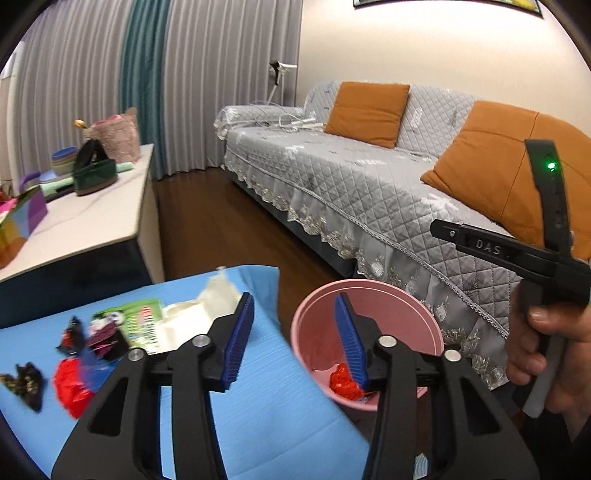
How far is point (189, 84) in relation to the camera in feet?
4.83

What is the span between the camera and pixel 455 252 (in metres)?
0.38

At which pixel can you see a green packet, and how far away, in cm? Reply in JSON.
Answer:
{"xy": [142, 321], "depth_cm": 23.4}

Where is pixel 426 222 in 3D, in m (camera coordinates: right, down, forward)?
(0.282, -0.040, 0.436)

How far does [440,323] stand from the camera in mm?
429

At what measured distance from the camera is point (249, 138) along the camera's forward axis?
1.11 meters

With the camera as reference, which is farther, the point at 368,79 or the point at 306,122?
the point at 306,122

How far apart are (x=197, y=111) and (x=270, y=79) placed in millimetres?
772

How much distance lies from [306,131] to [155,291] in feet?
4.51

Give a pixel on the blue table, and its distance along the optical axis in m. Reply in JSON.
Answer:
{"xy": [259, 406], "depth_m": 0.184}

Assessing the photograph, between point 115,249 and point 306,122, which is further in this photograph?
point 306,122

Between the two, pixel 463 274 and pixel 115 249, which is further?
pixel 463 274

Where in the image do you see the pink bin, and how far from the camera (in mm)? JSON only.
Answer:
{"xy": [369, 286], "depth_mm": 410}

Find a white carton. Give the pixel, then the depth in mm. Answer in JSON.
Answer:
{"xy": [192, 321], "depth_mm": 256}

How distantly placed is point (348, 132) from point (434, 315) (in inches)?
43.10

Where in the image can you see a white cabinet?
(92, 225)

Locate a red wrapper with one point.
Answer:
(70, 384)

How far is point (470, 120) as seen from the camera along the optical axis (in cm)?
43.7

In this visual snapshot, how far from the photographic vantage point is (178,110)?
5.106 ft

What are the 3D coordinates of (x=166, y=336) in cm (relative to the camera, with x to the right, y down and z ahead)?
(-15.6, 11.4, 22.3)

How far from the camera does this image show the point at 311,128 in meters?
1.46

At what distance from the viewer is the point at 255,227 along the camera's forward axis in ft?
3.66
